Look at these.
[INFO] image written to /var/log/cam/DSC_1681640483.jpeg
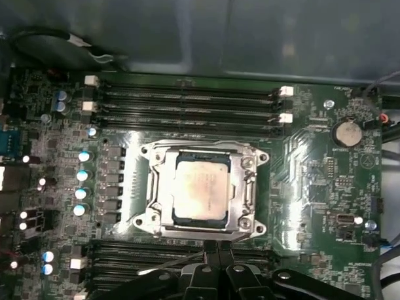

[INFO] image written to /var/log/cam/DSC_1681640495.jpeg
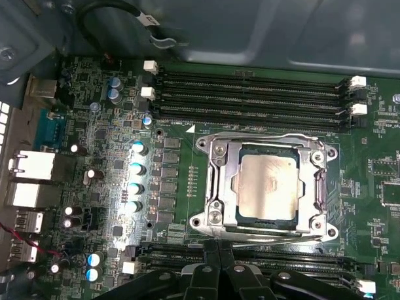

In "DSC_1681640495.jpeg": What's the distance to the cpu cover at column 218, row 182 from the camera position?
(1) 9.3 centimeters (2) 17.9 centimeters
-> (2)
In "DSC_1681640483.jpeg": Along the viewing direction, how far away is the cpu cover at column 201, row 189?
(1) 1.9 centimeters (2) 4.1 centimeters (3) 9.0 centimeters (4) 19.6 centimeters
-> (4)
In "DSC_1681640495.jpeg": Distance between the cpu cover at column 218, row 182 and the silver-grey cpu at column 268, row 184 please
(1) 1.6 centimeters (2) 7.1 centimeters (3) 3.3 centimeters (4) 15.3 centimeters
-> (3)
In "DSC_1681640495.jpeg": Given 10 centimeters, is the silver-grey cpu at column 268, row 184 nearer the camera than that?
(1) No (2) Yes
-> (1)
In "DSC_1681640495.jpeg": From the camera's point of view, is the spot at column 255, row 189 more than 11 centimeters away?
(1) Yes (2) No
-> (1)
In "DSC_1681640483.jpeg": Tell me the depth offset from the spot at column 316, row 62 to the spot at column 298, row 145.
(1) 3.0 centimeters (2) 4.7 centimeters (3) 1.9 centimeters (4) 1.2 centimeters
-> (1)
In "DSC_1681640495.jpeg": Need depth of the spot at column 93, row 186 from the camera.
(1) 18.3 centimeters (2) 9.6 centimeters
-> (1)
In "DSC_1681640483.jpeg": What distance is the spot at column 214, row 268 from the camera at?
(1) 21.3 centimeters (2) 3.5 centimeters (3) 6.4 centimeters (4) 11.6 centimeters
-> (4)
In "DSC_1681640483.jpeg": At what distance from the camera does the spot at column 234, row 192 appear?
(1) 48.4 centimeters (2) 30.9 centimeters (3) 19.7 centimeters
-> (3)
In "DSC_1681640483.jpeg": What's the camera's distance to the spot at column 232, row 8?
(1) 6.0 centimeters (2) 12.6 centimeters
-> (2)
